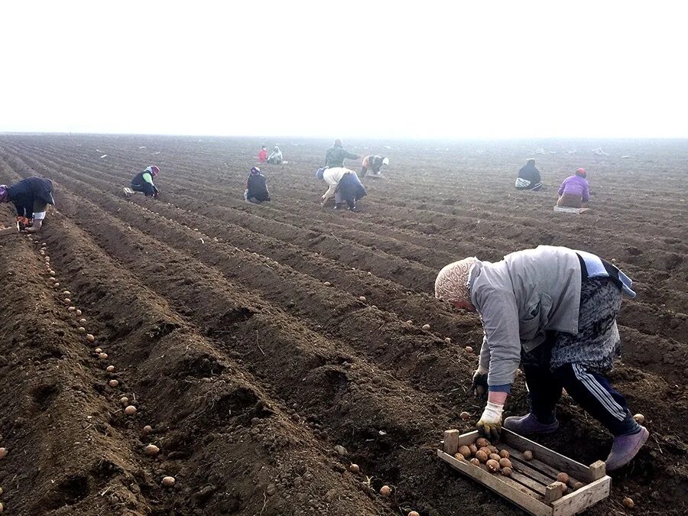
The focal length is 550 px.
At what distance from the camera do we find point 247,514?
129 inches

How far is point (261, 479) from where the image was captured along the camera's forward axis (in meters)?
3.48

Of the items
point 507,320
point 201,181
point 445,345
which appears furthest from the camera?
point 201,181

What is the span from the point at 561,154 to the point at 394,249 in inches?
1139

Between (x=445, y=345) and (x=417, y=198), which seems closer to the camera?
(x=445, y=345)

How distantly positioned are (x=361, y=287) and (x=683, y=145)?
51526mm

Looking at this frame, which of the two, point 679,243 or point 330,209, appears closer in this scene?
point 679,243

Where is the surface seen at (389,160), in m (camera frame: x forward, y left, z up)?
(30.17, -2.51, 5.41)

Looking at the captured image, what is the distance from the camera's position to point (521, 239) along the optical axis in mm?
9719

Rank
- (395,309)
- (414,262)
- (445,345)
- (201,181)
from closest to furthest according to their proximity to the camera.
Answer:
1. (445,345)
2. (395,309)
3. (414,262)
4. (201,181)

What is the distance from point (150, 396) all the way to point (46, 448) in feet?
3.14

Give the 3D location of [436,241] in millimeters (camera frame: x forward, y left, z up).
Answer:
(9516, -1619, 293)

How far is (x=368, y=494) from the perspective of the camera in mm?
3467

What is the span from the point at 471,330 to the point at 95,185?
14.9 m

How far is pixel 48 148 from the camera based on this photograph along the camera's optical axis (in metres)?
33.2

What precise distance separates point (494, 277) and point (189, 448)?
2.48 meters

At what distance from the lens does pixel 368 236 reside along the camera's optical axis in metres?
9.81

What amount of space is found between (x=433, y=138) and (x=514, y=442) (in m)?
76.4

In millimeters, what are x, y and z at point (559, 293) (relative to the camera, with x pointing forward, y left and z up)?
(3371, -1333, -222)

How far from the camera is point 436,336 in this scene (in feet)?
18.2

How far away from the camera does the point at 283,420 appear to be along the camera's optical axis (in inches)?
161

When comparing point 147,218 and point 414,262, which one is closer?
point 414,262

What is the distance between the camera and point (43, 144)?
125 ft
